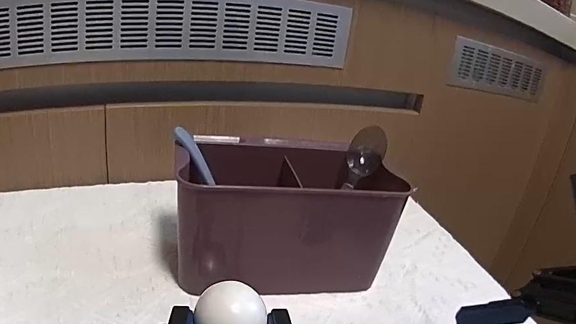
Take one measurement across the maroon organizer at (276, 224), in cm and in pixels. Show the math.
Physical size: about 12.9 cm
Edge pixels: (293, 142), (293, 293)
Size in the image = 293 - 142 = 151 px
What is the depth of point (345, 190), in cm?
28.8
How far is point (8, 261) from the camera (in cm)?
33.1
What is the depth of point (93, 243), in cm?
37.2
